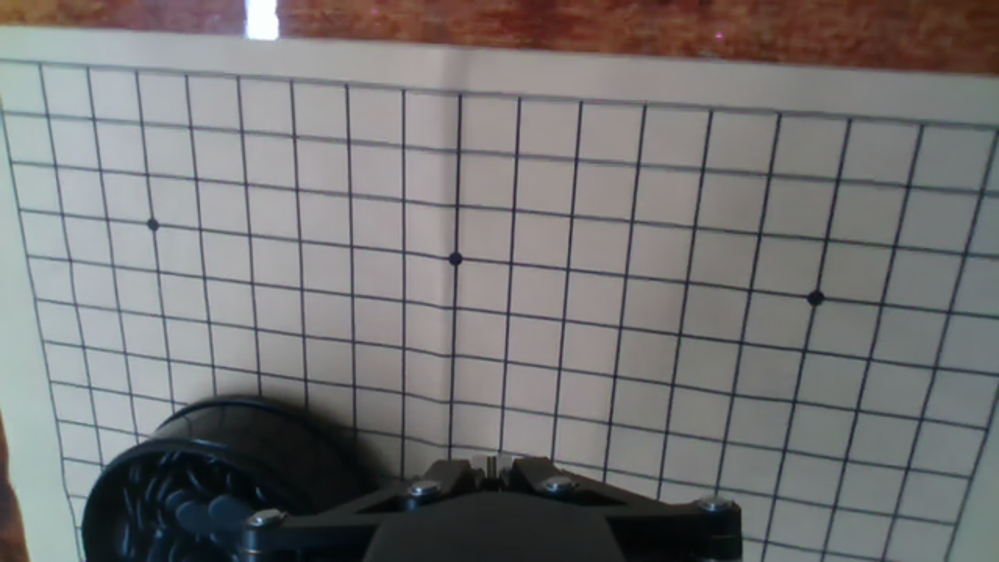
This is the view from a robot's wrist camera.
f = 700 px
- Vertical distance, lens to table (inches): 11
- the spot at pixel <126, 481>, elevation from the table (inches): 2
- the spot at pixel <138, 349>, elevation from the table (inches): 0
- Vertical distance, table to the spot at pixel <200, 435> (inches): 2
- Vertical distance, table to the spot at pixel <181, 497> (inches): 2
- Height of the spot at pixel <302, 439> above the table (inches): 1
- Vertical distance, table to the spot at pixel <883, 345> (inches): 0
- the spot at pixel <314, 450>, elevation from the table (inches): 1
